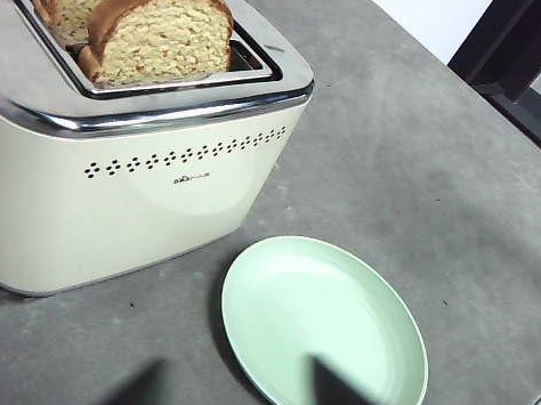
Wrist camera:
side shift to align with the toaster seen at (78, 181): Left 0.095 meters
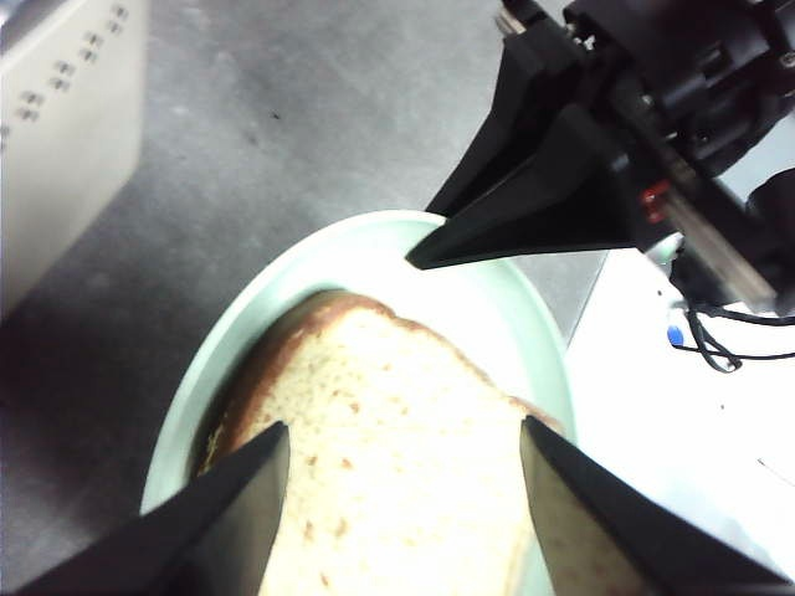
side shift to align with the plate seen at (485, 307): Right 0.032 meters
